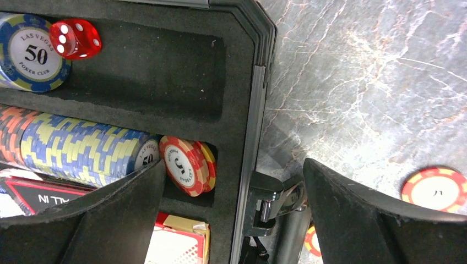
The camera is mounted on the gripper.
1. Which way must you shift to be aligned with the red-white poker chip at <182, 156>: left or right?
left
2. If the end effector travels 60 mm straight along where it's pointed, does it stop short of the case at <174, 81>?
no
3. Lateral offset direction of the case at <174, 81> relative to the TCP: left or right?
left
4. Need depth of the red-white poker chip at <182, 156> from the camera.
129 mm
